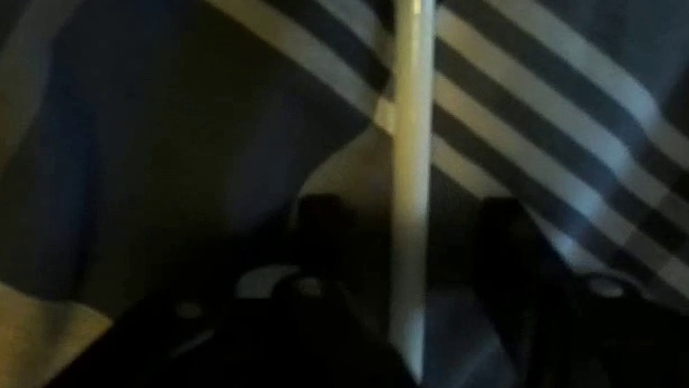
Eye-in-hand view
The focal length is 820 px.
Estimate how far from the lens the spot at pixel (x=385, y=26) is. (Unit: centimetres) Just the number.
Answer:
15
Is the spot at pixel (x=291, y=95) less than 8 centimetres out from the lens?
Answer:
Nope
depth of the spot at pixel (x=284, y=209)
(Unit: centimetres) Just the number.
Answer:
15
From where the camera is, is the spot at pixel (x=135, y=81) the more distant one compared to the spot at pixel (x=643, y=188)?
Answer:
Nope
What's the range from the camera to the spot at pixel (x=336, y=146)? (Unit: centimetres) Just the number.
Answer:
15
